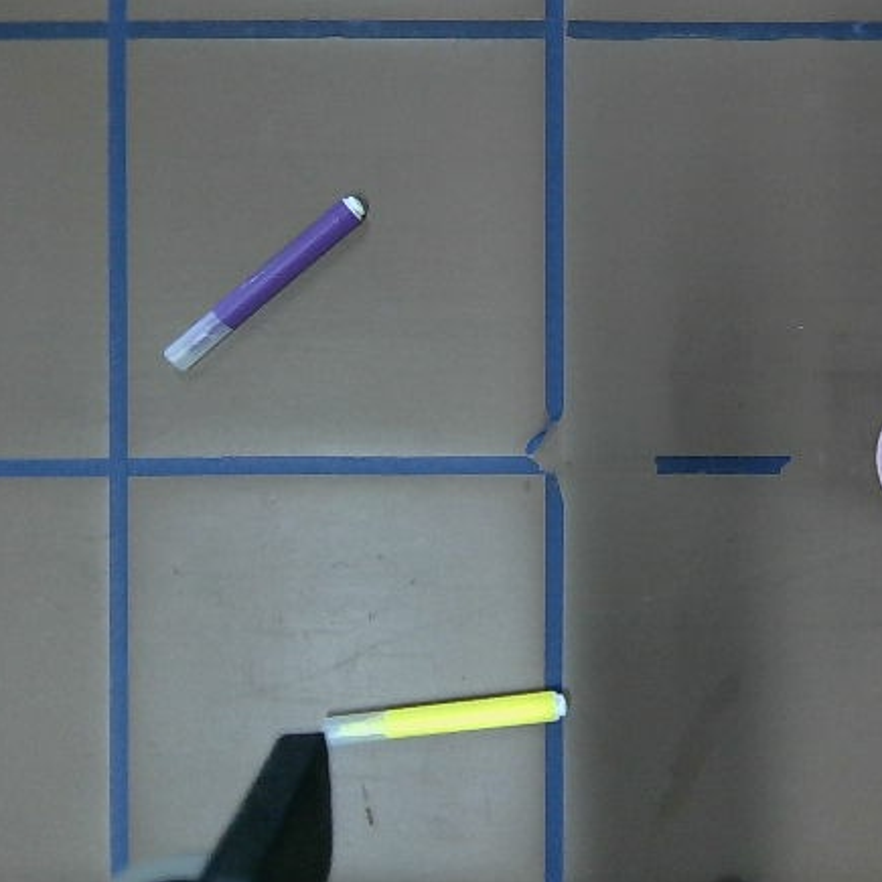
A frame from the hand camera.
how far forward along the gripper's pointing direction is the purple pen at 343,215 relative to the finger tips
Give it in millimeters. 361 millimeters.
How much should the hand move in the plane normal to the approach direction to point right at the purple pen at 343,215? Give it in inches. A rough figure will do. Left: 5 inches; up: 5 inches.
